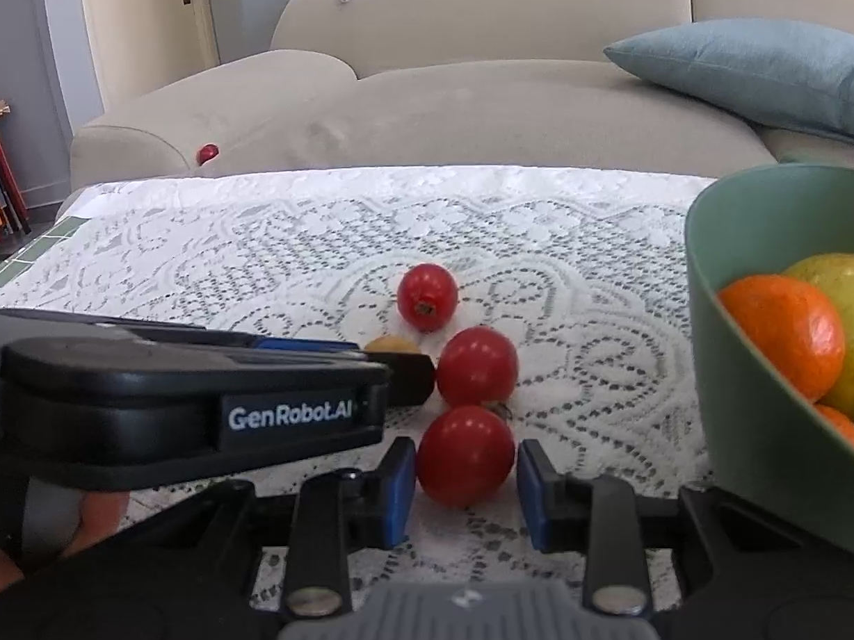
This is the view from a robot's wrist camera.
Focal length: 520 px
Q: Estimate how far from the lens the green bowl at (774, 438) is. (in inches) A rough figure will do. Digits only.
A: 3
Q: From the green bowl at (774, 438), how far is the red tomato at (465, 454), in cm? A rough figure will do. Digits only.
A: 8
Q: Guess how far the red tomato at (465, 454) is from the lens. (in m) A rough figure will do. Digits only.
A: 0.13
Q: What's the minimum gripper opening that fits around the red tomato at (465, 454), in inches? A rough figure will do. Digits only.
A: 1
